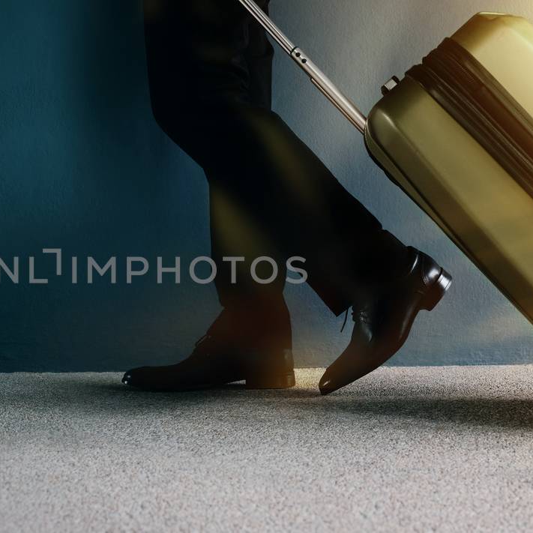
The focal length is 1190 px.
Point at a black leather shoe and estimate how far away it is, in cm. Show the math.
Pixel: (227, 358)
Opposite edges: (124, 382), (289, 343)
Size in the image = √((289 − 124)² + (382 − 343)²) = 170 px
Actual size ≈ 29.5 cm
Distance = focal length × actual size / size in the image = 1190 × 29.5 / 170 = 206.5 cm
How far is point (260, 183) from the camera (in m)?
1.923
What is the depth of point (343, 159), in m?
2.307
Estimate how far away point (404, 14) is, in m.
2.291
